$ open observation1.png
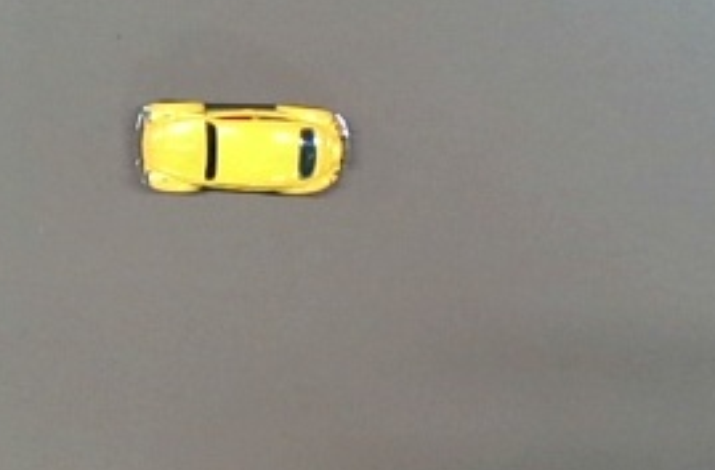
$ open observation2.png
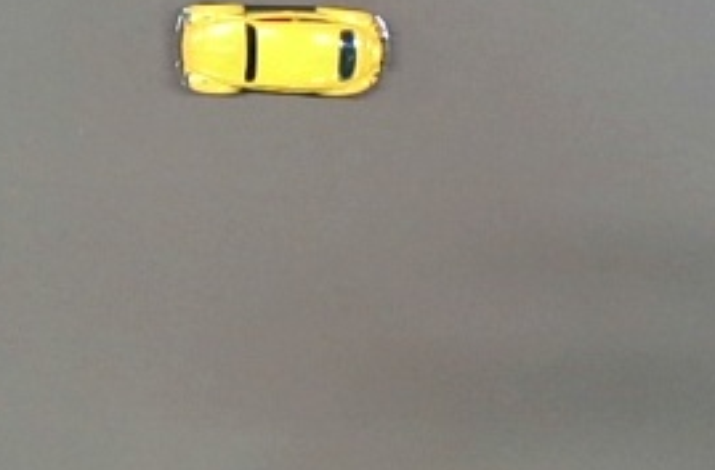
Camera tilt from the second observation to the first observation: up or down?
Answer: up
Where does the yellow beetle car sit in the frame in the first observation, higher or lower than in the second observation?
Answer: lower
